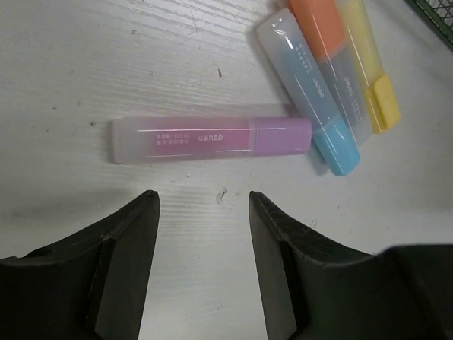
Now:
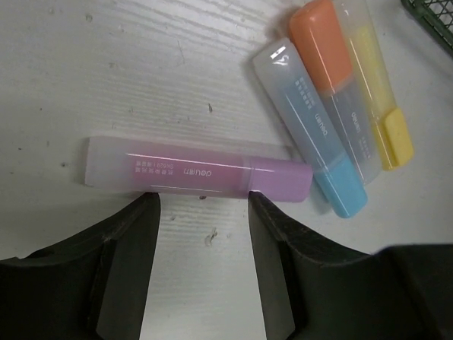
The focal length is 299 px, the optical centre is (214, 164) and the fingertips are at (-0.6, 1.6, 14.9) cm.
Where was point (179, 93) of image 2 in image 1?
[192, 59]
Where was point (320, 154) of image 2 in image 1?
[317, 115]
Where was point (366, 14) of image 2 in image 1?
out of view
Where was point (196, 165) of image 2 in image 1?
[209, 132]
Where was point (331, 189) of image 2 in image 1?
[327, 149]
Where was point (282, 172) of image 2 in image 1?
[284, 129]
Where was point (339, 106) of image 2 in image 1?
[333, 71]
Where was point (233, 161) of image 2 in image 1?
[241, 124]
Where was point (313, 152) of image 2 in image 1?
[311, 113]
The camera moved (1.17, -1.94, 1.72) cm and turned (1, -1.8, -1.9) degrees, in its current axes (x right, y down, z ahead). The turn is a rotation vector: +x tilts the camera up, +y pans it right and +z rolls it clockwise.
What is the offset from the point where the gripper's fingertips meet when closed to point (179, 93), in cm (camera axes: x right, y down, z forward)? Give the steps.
Same point in image 1: (192, 59)
Lens distortion: small
Corrected for the turn = (192, 59) rotated by (-1, 1.8, 1.9) degrees = (205, 64)
Parallax in y = 64 − 93 = -29 px
Pixels from centre = 64 − 164 = -100 px
Depth = (focal length × move down − pixels from centre × move ahead) ÷ parallax = (299 × (-1.94) − (-100) × 1.72) ÷ (-29) = (-580.06 − (-172)) ÷ (-29) = -408.06 ÷ (-29) = 14.1 cm
Right of the camera = (x − centre x) × depth ÷ focal length = (179 − 214) × 14.1 ÷ 299 = -1.7 cm
Down from the camera = (y − centre y) × depth ÷ focal length = (93 − 164) × 14.1 ÷ 299 = -3.3 cm
From the fingertips = (right, down, depth) − fingertips = (-1.7, -3.3, 14.1) − (-0.6, 1.6, 14.9) = (-1.1, -4.9, -0.8) cm
Would closing now pinch that exact spot? no
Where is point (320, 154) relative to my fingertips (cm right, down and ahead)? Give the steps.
Same point in image 1: (317, 115)
Lens distortion: small
Corrected for the turn = (317, 115) rotated by (-1, 1.8, 1.9) degrees = (329, 123)
Parallax in y = 123 − 154 = -31 px
Pixels from centre = 123 − 164 = -41 px
Depth = (focal length × move down − pixels from centre × move ahead) ÷ parallax = (299 × (-1.94) − (-41) × 1.72) ÷ (-31) = (-580.06 − (-70.52)) ÷ (-31) = -509.54 ÷ (-31) = 16.4 cm
Right of the camera = (x − centre x) × depth ÷ focal length = (320 − 214) × 16.4 ÷ 299 = 5.8 cm
Down from the camera = (y − centre y) × depth ÷ focal length = (154 − 164) × 16.4 ÷ 299 = -0.5 cm
From the fingertips = (right, down, depth) − fingertips = (5.8, -0.5, 16.4) − (-0.6, 1.6, 14.9) = (6.4, -2.1, 1.5) cm
Would closing now pinch that exact spot? no
